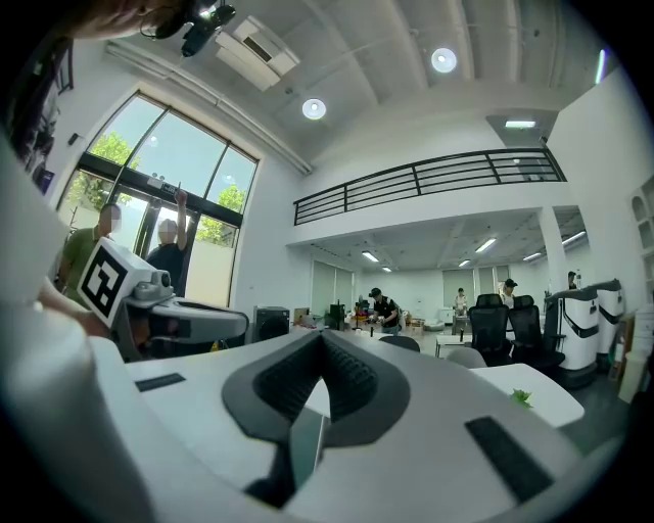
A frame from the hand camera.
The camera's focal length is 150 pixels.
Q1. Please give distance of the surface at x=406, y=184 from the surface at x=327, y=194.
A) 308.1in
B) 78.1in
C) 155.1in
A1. B

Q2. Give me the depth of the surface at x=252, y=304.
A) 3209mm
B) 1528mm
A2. A

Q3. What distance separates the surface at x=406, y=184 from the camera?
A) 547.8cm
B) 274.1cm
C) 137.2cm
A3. B

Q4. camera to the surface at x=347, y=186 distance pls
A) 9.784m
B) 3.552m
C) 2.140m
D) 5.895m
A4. B

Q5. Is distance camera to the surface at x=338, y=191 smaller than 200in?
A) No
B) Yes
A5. B

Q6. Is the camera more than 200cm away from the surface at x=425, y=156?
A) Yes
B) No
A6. A

